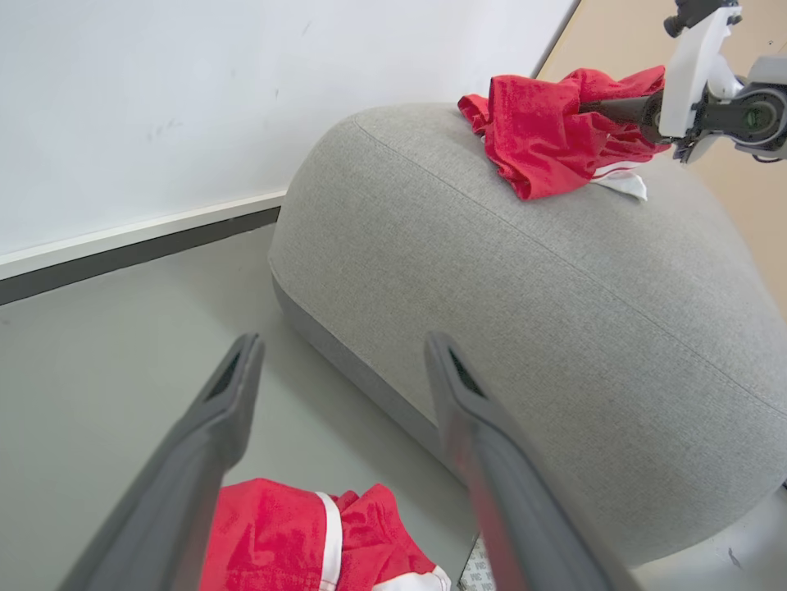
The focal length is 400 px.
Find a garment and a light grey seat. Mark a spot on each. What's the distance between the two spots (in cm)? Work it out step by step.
Garment: pixel (550, 142), depth ≈ 38.1 cm
Light grey seat: pixel (593, 292), depth ≈ 33.5 cm
Offset across the image ≈ 14.8 cm
Depth offset = 38.1 - 33.5 = 4.6 cm
Straight-line distance = √(offset across the image² + depth offset²) = √(14.8² + 4.6²) = 15.5 cm
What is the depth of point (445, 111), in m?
0.467
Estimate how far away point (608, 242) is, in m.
0.355
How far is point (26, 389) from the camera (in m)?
0.428
